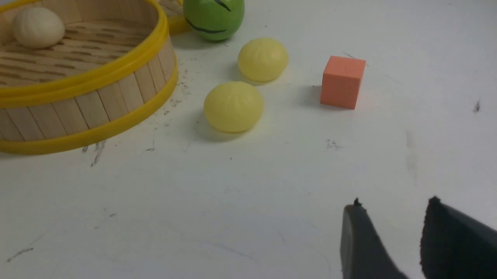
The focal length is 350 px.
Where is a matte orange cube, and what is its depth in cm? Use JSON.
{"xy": [344, 71], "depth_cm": 32.6}
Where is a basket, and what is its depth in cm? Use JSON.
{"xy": [83, 87], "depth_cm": 28.7}
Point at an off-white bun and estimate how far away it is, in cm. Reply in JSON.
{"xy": [39, 27], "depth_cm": 38.6}
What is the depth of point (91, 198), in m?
0.274
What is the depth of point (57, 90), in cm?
28.0
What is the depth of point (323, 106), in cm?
34.7
